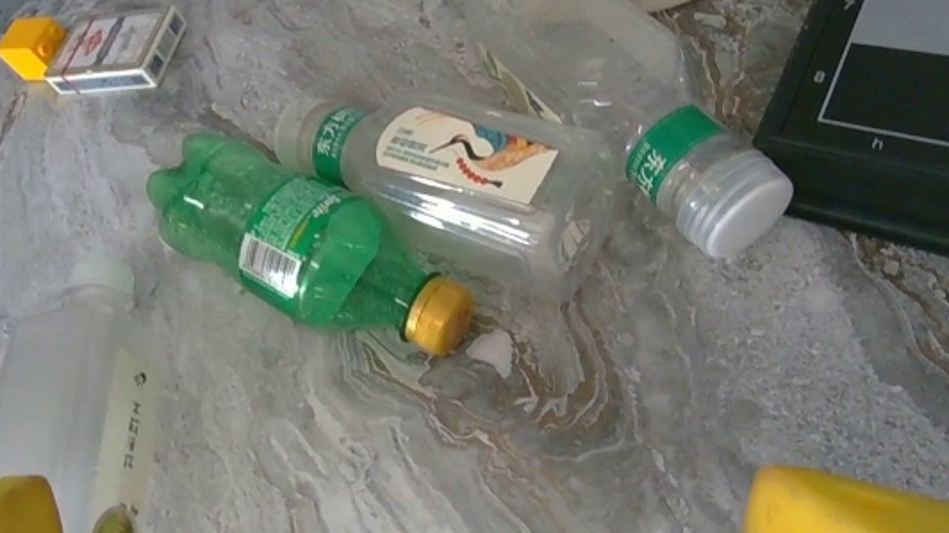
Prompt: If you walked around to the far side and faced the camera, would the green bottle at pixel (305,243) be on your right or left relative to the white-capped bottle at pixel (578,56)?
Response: right

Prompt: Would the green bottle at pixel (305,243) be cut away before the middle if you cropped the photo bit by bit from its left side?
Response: yes

